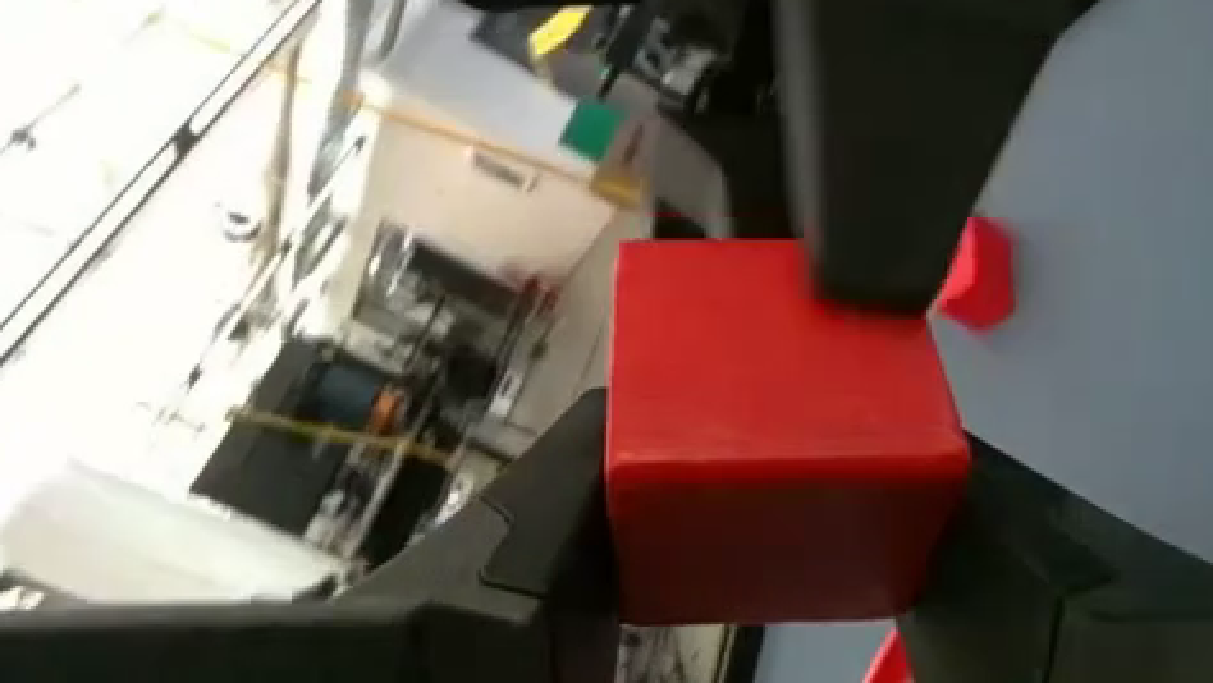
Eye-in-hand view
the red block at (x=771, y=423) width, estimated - 3.1 centimeters
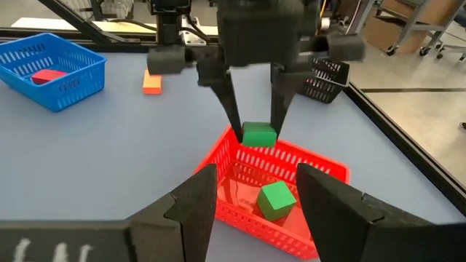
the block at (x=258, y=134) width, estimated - 3.4 centimeters
